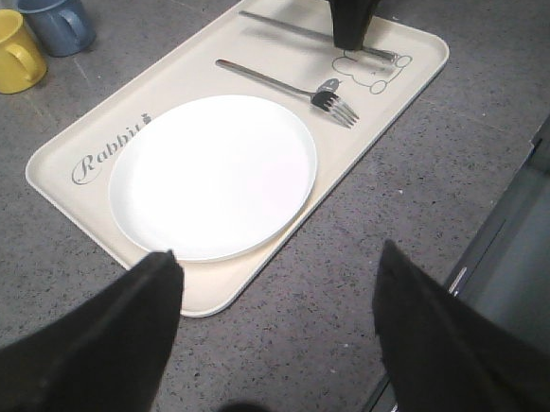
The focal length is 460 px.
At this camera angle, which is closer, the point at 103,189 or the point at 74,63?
the point at 103,189

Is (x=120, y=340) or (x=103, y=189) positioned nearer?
(x=120, y=340)

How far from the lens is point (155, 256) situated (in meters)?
0.108

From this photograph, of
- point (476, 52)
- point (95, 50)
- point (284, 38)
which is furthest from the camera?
point (95, 50)

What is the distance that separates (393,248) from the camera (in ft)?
0.374

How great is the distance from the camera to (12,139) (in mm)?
495

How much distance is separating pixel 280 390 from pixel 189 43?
0.397 m

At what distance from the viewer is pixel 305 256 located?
1.194ft

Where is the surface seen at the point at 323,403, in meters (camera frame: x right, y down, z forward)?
(0.031, 0.124, 0.303)

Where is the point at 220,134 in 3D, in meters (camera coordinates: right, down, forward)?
(-0.053, -0.069, 0.447)

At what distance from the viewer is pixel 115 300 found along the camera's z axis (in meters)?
0.090

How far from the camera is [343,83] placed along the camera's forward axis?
0.470 meters

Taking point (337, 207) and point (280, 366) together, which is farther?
point (337, 207)

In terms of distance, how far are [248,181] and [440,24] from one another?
0.952 ft

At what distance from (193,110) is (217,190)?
0.098 m

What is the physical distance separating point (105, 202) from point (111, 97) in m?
0.134

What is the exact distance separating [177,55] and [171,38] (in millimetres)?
51

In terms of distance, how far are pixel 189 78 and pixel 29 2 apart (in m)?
0.222

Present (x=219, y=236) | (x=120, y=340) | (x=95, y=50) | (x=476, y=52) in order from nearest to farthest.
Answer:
(x=120, y=340) → (x=219, y=236) → (x=476, y=52) → (x=95, y=50)

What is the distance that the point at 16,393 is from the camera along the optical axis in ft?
0.211

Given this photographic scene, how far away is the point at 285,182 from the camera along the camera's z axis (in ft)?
1.314

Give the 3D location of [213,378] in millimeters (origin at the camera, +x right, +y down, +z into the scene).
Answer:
(-41, 116, 322)

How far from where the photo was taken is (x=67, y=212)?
0.416 meters
